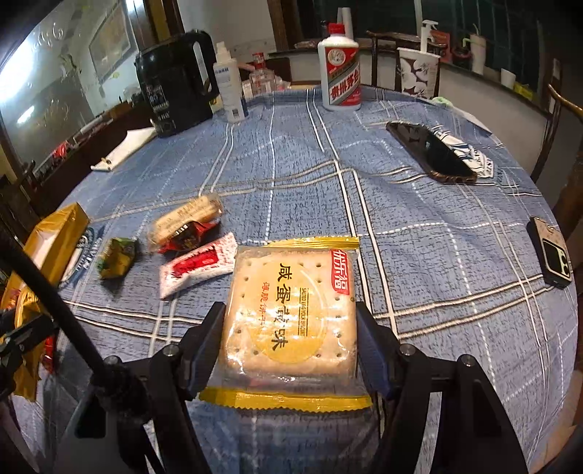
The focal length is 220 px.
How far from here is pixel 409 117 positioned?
313 mm

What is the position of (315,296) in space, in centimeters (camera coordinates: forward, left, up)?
(11.2, -1.3, -2.5)

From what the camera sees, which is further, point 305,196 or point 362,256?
point 305,196

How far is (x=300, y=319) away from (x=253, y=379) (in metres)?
0.04

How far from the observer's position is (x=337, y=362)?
0.304ft

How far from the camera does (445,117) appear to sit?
302 mm

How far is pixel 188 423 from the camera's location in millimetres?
45

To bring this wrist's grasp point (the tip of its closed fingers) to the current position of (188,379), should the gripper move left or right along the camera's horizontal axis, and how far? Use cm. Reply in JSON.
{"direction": "left", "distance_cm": 3.6}

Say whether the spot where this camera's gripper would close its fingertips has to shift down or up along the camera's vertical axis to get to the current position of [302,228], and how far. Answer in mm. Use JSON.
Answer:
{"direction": "up", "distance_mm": 52}

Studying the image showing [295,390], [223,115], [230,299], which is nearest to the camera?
[295,390]

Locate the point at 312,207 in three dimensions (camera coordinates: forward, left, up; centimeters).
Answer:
(20.1, -2.2, 3.5)

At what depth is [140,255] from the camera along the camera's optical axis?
194mm

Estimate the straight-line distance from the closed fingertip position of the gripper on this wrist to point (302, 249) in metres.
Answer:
0.04

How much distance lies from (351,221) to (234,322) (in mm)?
125

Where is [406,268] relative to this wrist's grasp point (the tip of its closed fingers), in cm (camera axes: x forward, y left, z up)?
(1.9, -8.5, 2.0)

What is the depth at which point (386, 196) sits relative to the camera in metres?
0.19

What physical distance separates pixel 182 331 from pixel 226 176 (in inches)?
7.33

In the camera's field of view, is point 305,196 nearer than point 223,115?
Yes

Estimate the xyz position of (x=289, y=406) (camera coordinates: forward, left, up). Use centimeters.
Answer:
(8.5, -0.1, -7.4)

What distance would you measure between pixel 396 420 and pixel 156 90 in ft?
1.89

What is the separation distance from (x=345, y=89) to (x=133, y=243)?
40.8cm

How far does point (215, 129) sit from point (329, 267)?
38.7 cm

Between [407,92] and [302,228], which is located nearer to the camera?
[302,228]

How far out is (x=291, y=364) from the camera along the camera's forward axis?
9.4 centimetres

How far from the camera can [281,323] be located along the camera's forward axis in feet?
0.34

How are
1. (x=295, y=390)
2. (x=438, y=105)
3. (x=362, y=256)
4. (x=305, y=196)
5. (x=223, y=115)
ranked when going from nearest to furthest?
1. (x=295, y=390)
2. (x=362, y=256)
3. (x=305, y=196)
4. (x=438, y=105)
5. (x=223, y=115)

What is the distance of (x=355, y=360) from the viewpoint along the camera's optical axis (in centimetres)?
9.3
